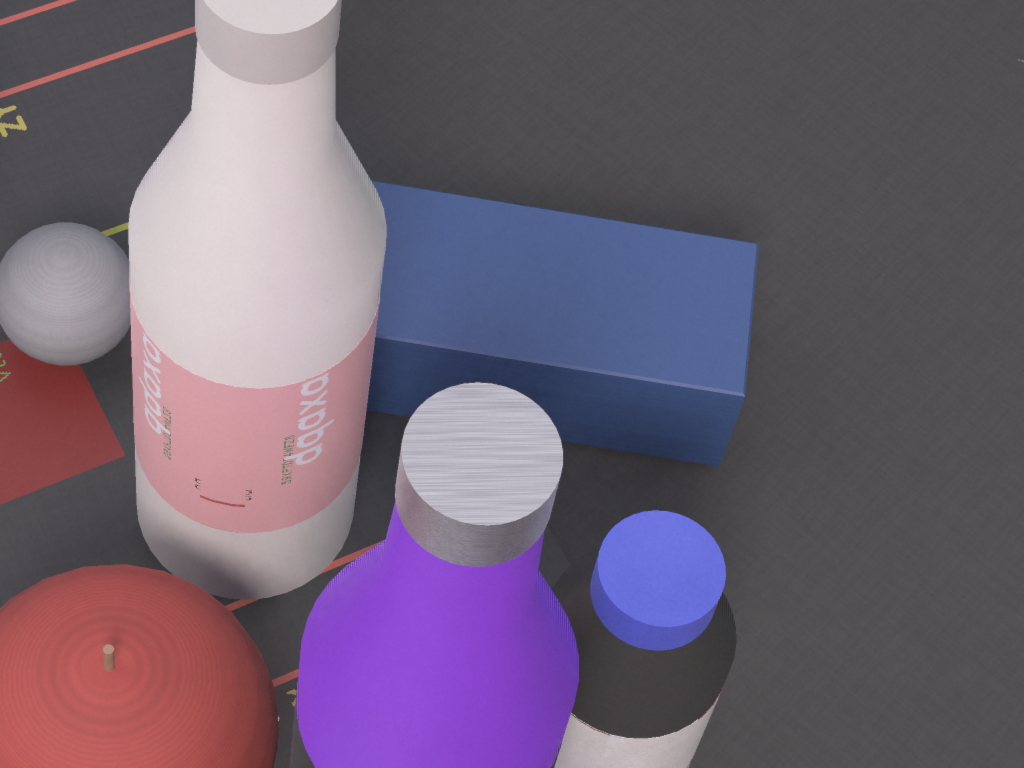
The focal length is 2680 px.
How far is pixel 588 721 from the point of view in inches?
25.48

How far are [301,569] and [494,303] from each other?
90mm

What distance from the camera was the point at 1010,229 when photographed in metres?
0.821

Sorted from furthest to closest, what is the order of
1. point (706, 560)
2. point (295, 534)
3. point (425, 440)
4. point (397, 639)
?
point (295, 534) > point (706, 560) > point (397, 639) > point (425, 440)

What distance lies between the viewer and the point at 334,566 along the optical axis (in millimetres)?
736

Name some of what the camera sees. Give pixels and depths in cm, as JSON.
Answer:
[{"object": "block", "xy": [566, 320], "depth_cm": 73.5}]

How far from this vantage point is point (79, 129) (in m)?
0.800

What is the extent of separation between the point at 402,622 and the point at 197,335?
0.113m

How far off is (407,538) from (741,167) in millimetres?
341

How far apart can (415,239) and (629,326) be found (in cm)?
6.4

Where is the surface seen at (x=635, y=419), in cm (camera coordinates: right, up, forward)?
(3.4, -1.0, 74.7)

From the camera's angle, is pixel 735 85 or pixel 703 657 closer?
pixel 703 657

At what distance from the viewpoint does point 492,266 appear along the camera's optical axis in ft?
2.432

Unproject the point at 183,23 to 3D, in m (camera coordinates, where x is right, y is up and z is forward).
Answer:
(-0.101, 0.111, 0.824)

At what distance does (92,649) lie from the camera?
63.5 cm

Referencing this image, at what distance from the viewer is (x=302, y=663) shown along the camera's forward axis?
0.570m

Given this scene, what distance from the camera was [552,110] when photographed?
825mm

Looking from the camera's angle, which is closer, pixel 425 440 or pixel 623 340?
pixel 425 440
